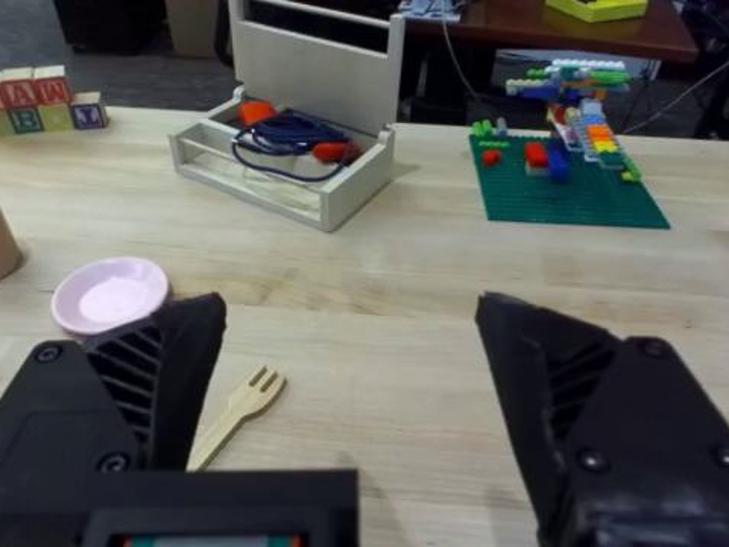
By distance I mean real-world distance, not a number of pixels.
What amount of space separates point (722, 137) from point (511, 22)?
1.259 m

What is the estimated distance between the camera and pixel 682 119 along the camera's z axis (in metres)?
2.584

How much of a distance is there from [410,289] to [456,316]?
0.042 meters

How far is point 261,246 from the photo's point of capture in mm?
454

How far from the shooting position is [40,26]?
3.437 meters

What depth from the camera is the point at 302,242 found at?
461mm

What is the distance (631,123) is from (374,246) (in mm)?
2466

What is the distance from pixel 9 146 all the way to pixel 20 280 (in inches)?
9.12

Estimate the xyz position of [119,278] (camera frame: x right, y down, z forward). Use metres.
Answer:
(-0.184, 0.004, 0.411)

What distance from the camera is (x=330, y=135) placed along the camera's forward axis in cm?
49.8

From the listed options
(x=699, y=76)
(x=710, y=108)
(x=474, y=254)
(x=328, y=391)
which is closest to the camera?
(x=328, y=391)

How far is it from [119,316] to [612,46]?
3.949ft

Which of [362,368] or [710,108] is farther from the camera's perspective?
[710,108]

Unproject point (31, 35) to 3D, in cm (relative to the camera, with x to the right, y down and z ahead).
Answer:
(-203.8, -145.5, 331.0)

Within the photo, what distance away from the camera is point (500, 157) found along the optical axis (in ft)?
1.882

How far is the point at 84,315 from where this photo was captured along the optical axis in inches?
14.97

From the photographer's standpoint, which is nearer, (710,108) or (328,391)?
(328,391)

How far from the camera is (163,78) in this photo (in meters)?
2.861

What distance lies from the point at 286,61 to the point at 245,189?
0.424ft

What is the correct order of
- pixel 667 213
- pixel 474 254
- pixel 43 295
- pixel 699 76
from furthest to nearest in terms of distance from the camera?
pixel 699 76
pixel 667 213
pixel 474 254
pixel 43 295

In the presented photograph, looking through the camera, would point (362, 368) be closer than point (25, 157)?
Yes

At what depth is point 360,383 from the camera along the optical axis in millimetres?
352

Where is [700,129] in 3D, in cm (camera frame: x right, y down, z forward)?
(133.2, -57.0, 223.2)
